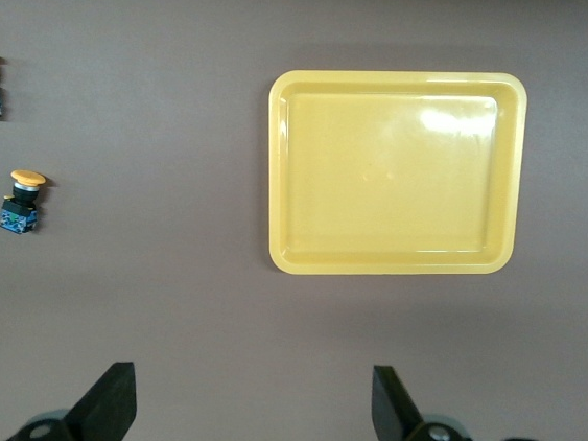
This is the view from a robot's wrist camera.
Q1. Right or left: which way to slide the gripper toward the yellow tray @ 397,164?
A1. right

Q2. From the tips of the fingers, how far forward along the approach axis is the yellow tray @ 397,164? Roughly is fine. Spell it out.
A2. four hundred five millimetres

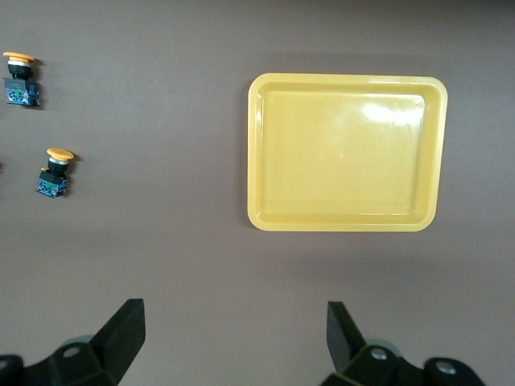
Q3. Right or left: which way to slide the gripper toward the yellow tray @ 346,146?
A3. right

Q4. From the tips of the fingers, how far forward along the approach axis is the yellow tray @ 346,146? Roughly is fine. Spell it out.
A4. four hundred two millimetres

